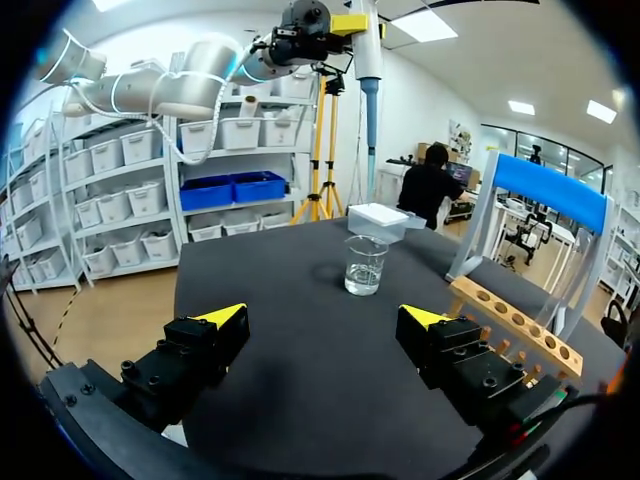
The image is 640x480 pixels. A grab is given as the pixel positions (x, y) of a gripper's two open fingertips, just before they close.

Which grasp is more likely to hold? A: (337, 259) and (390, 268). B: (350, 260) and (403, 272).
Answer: A

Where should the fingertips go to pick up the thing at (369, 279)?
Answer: [[337, 257], [390, 265]]

